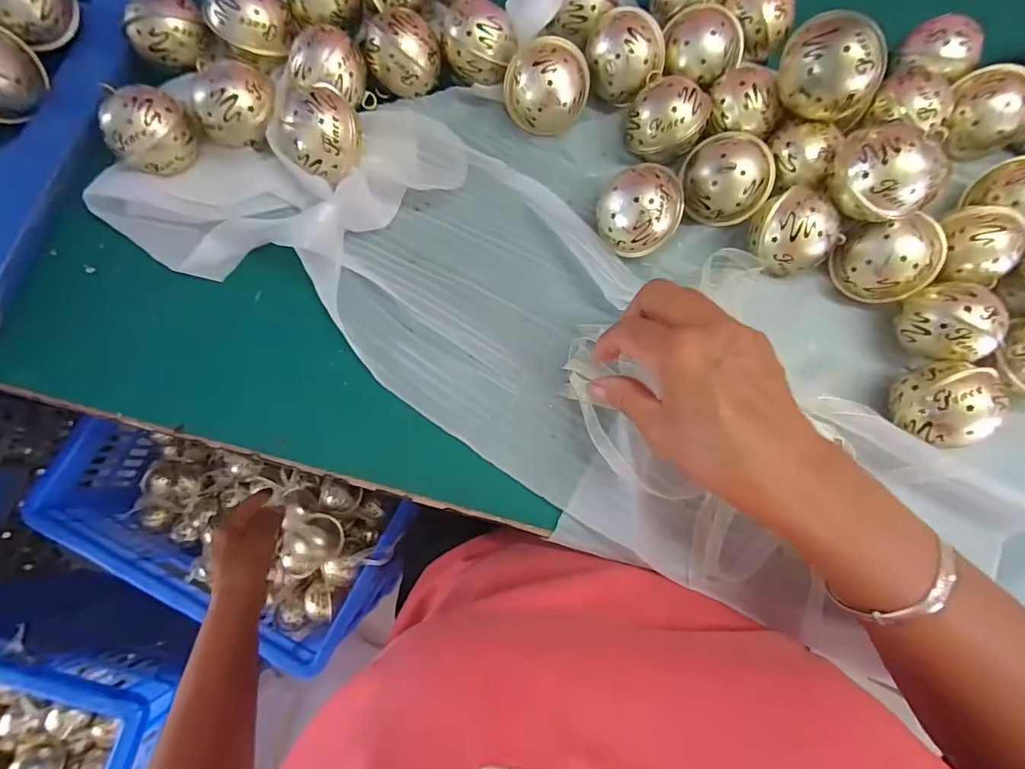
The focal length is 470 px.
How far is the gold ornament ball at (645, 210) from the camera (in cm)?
32.4
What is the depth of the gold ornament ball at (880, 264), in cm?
32.3
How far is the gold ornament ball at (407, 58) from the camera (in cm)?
34.4
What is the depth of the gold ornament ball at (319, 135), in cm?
32.5
